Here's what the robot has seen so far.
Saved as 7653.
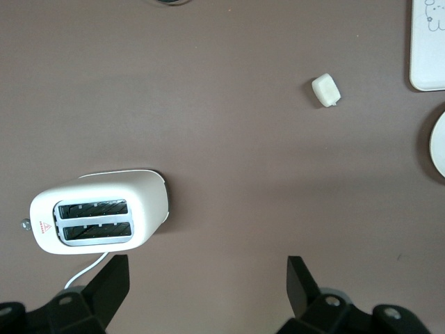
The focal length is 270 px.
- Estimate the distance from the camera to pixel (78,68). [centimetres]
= 60.5
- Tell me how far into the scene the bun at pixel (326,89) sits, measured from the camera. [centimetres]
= 54.9
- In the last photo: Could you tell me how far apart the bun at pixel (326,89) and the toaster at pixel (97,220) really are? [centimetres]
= 51.9
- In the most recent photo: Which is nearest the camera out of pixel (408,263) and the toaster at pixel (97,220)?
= toaster at pixel (97,220)
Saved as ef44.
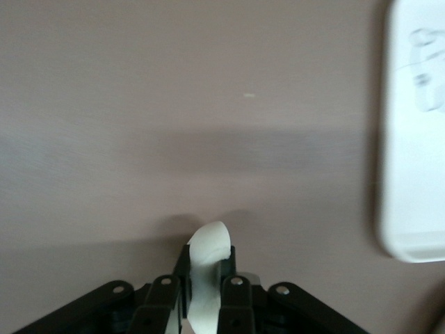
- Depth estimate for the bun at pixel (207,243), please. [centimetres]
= 14.6
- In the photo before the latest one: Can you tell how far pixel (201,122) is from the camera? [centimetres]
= 60.9
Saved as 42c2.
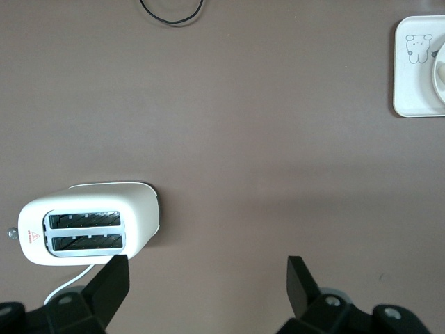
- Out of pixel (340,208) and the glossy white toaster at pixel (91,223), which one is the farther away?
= pixel (340,208)
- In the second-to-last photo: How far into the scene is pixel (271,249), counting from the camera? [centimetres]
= 20.0
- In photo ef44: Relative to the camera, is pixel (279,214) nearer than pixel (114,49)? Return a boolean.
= False
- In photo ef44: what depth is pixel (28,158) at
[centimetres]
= 16.3
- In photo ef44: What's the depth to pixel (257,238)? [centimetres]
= 19.7
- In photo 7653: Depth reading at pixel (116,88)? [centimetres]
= 60.7
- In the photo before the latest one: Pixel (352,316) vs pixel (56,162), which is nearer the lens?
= pixel (56,162)
